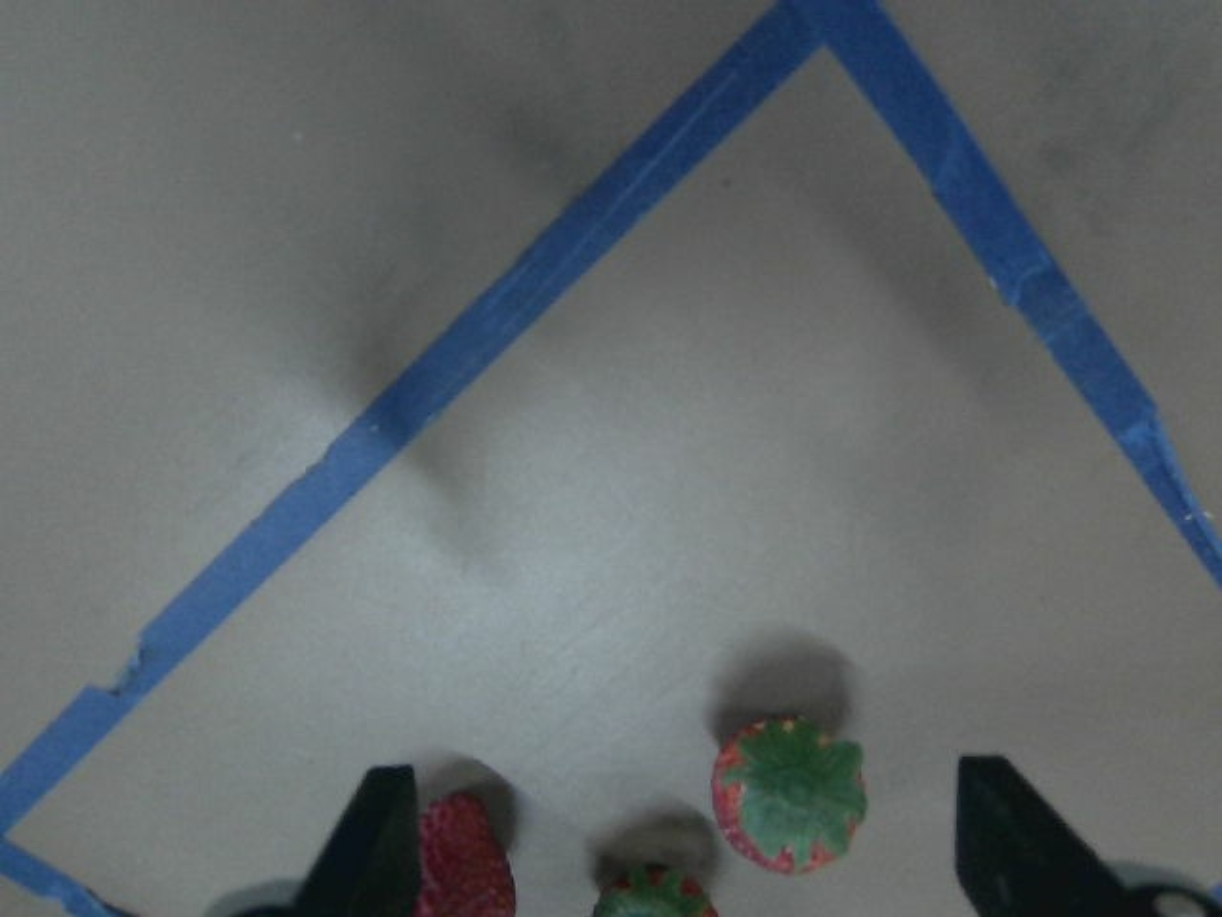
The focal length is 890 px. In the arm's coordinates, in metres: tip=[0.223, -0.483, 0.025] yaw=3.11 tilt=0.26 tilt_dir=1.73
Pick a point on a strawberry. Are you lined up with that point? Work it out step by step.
Strawberry: at (787, 791)
Spot straight below the gripper: (664, 682)
Offset right in the image ≈ 0.021 m
Offset up in the image ≈ -0.009 m
Image right, in the arm's axes = (cos(yaw), sin(yaw)) = (cos(3.11), sin(3.11)) = (-1.000, 0.032)
Image up, in the arm's axes = (-sin(yaw), cos(yaw)) = (-0.032, -1.000)
Move = offset right * image right + offset up * image up = 0.021 * (-1.000, 0.032) + (-0.009) * (-0.032, -1.000) = (-0.021, 0.010) m
Goal = tip + move = (0.223, -0.483) + (-0.021, 0.010) = (0.202, -0.473) m
Distance to move = sqrt((-0.021)^2 + 0.010^2) = 0.023 m
Lined up (within 0.02 m)? 0.023 >= 0.02, so no
